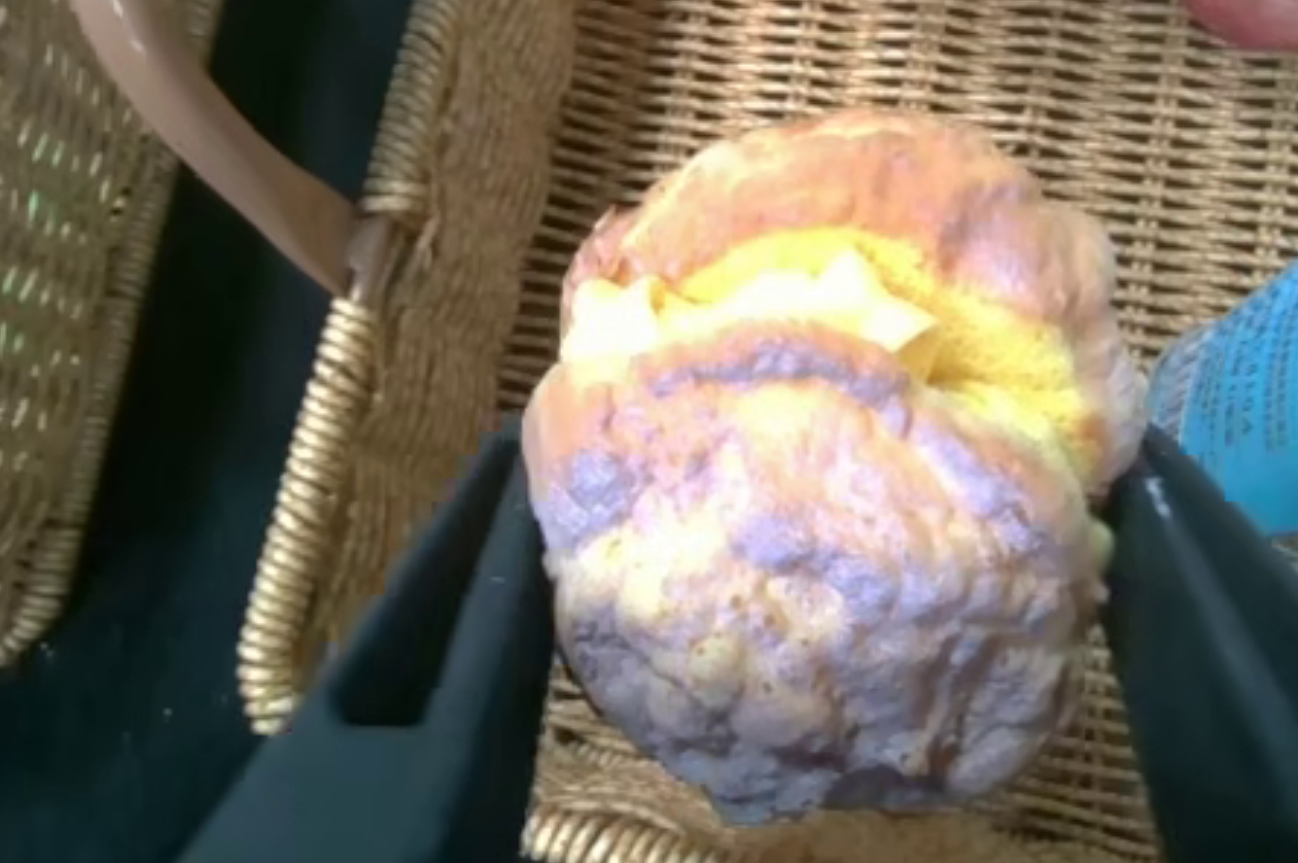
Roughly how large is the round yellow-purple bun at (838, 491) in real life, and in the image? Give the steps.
Actual size ~ 6.7 cm
Endpoints: (792, 124), (878, 806)
Apparent size = sqrt((878 - 792)**2 + (806 - 124)**2) = 687 px
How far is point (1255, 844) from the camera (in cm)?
7.3
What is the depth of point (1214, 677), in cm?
8.0
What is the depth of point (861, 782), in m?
0.091
